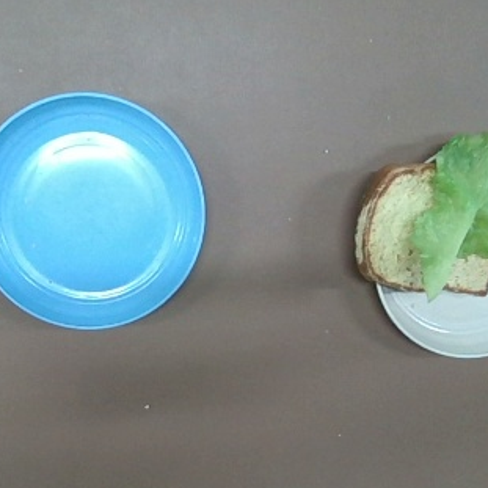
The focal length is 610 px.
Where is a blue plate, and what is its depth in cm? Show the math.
Position in the image: (87, 204)
Endpoints: (86, 93), (86, 328)
Span in the image = 328 − 93 = 235 px
True span ≈ 19.9 cm
Depth = focal length × true span / span in the image = 610 × 19.9 / 235 = 51.7 cm
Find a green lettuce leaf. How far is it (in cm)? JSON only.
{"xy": [484, 179], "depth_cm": 49.4}
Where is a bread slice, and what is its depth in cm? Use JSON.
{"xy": [400, 195], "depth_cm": 49.7}
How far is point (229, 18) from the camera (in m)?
0.505
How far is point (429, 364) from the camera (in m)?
0.588
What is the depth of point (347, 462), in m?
0.607
